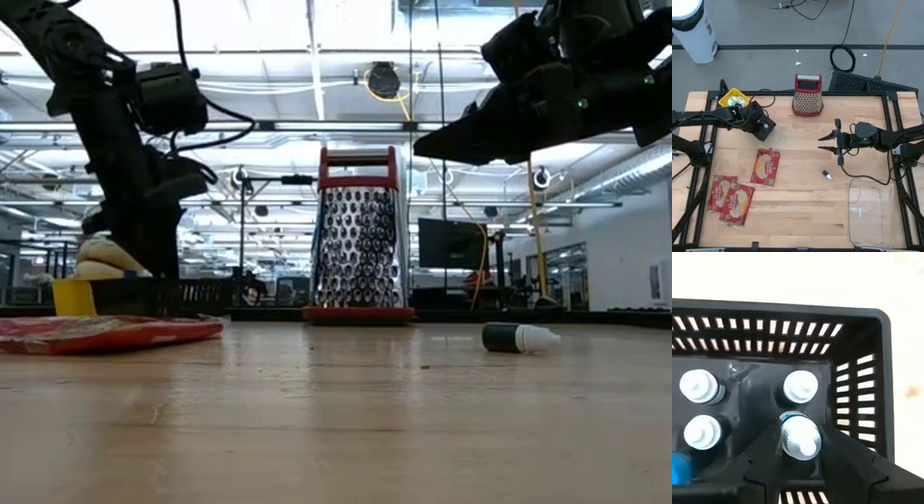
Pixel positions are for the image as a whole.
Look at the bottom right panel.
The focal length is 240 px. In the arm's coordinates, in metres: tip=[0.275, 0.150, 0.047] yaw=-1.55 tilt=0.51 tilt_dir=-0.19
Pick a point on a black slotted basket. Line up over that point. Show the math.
Black slotted basket: at (864, 380)
Where the gripper would land: (799, 432)
Offset right in the image ≈ 0.042 m
Offset up in the image ≈ 0.028 m
Image right, in the arm's axes = (cos(yaw), sin(yaw)) = (cos(-1.55), sin(-1.55)) = (0.021, -1.000)
Image up, in the arm's axes = (-sin(yaw), cos(yaw)) = (1.000, 0.021)
Move = offset right × image right + offset up × image up = 0.042 × (0.021, -1.000) + 0.028 × (1.000, 0.021) = (0.029, -0.041) m
Goal = tip + move = (0.275, 0.150) + (0.029, -0.041) = (0.304, 0.109) m
Distance to move = √(0.029² + (-0.041)²) = 0.050 m
Already lined up (within 0.02 m)? 0.050 ≥ 0.02, so no
